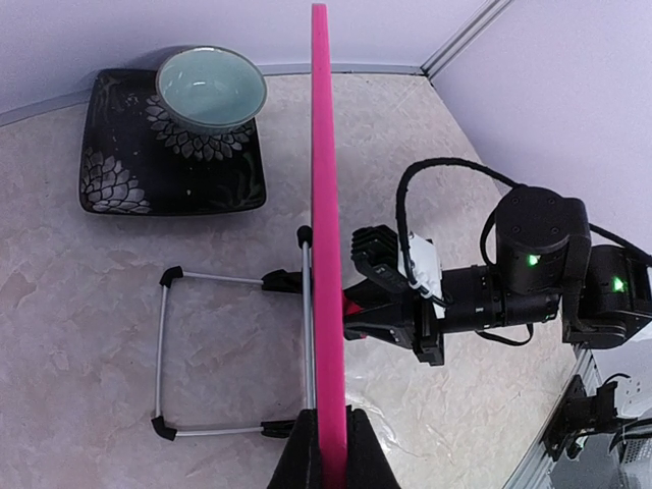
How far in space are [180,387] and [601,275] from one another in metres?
0.365

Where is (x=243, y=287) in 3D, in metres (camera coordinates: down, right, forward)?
(0.043, -0.083, 0.352)

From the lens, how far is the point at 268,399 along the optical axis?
319 millimetres

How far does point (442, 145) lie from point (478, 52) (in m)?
0.263

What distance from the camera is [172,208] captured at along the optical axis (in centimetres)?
32.8

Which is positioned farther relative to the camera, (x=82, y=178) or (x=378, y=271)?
(x=82, y=178)

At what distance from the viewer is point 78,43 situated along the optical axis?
281mm

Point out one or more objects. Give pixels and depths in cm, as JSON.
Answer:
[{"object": "pale bowl", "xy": [210, 87], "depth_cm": 37.0}, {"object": "black patterned plate", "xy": [122, 172], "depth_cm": 32.0}]

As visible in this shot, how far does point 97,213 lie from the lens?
28.1 centimetres

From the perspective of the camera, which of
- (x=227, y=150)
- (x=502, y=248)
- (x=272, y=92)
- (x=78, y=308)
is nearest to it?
(x=502, y=248)

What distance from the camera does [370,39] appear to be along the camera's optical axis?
1.844 feet

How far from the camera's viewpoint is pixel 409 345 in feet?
0.985

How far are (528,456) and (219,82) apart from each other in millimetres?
699

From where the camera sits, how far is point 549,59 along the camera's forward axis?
549 mm

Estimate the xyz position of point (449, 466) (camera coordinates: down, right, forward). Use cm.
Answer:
(28.1, 15.6, 38.1)

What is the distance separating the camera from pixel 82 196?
0.275 meters

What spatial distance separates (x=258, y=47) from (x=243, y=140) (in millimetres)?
169

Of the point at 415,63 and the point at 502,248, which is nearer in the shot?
the point at 502,248
